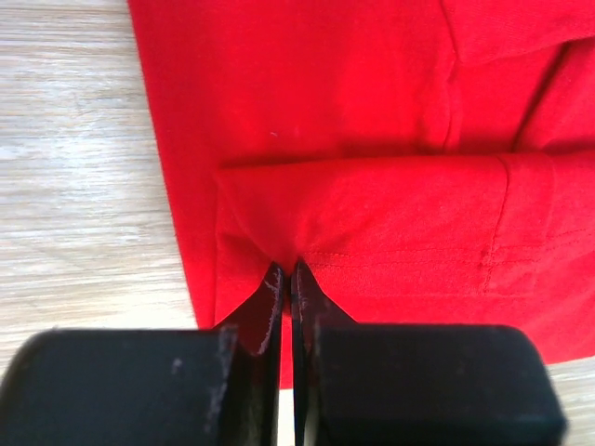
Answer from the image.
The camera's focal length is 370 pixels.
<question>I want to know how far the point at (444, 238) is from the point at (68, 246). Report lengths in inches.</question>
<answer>I get 5.9 in.</answer>
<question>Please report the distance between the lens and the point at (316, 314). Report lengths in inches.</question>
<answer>It's roughly 3.5 in from the lens.</answer>
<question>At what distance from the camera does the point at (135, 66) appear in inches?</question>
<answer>I'd say 4.5 in.</answer>
